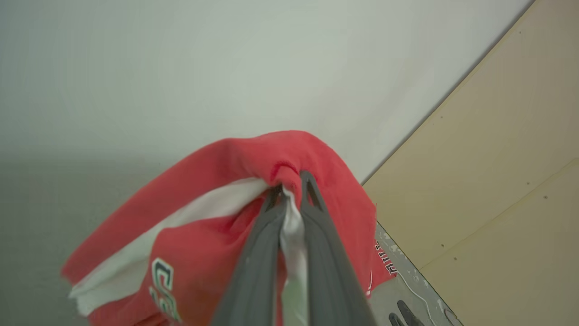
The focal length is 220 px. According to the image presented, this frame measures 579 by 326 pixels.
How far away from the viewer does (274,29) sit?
497mm

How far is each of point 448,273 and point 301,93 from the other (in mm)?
798

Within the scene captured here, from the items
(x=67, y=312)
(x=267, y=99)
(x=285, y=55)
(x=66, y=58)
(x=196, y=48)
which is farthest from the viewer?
(x=267, y=99)

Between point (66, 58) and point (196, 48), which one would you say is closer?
point (66, 58)

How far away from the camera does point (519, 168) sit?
2.066 feet

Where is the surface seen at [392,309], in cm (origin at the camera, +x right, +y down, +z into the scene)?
(23.5, 31.4, 48.8)

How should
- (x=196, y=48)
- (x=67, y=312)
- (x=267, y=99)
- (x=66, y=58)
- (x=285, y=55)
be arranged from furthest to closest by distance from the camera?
(x=267, y=99) → (x=285, y=55) → (x=196, y=48) → (x=66, y=58) → (x=67, y=312)

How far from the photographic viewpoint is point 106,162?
46.5 centimetres

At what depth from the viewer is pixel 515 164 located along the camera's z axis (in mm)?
636

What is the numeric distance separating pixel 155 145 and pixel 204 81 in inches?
7.50

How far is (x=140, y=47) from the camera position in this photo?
0.376 metres

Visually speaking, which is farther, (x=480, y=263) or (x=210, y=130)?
(x=480, y=263)

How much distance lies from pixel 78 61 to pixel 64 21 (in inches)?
2.31

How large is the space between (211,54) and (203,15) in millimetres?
71

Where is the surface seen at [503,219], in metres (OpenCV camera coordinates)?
(0.664, 0.146, 0.647)

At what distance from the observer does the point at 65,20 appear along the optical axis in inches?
11.74

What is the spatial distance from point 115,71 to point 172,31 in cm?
12.6

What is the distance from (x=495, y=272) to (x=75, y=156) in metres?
1.169

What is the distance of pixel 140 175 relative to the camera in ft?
1.745

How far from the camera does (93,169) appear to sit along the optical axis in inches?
18.00

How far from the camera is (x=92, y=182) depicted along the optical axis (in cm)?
47.2

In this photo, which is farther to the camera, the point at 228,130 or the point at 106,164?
the point at 228,130

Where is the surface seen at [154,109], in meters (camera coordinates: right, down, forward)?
(-0.288, -0.135, 0.457)
